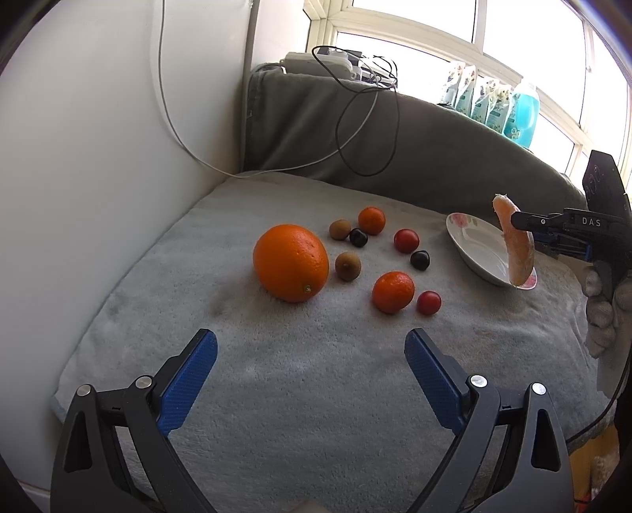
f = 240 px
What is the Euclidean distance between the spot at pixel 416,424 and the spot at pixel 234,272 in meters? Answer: 0.206m
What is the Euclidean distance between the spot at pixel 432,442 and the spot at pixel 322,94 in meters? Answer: 0.467m
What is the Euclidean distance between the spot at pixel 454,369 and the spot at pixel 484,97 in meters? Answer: 0.916m
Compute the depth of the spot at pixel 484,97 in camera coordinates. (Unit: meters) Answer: 0.517m
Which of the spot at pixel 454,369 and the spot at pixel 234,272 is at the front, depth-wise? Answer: the spot at pixel 454,369
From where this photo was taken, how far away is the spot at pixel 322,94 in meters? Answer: 0.337m
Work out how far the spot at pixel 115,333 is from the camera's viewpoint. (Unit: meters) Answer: 0.151m
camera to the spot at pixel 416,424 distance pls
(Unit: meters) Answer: 0.133m
